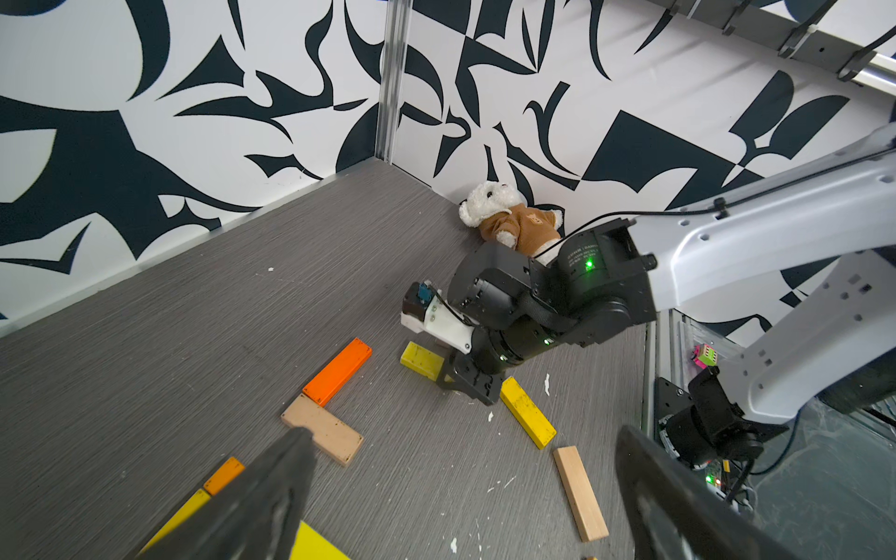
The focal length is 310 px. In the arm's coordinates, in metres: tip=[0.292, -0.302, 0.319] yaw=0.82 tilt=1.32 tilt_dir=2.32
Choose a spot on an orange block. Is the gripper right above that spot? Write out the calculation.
Orange block: pixel (328, 381)
Where the gripper would land: below the image
Error right in the image ~ -0.091 m
Error up in the image ~ 0.164 m
Image right, in the arm's axes = (cos(yaw), sin(yaw)) = (cos(0.82), sin(0.82)) = (0.682, 0.731)
Image up, in the arm's axes = (-sin(yaw), cos(yaw)) = (-0.731, 0.682)
Move = error right * image right + error up * image up = -0.091 * (0.682, 0.731) + 0.164 * (-0.731, 0.682) = (-0.182, 0.045) m
Target = tip + move = (0.292, -0.302) + (-0.182, 0.045) = (0.110, -0.257) m
Distance to move = sqrt((-0.182)**2 + 0.045**2) = 0.187 m
Lined up (within 0.02 m)? 0.187 >= 0.02, so no
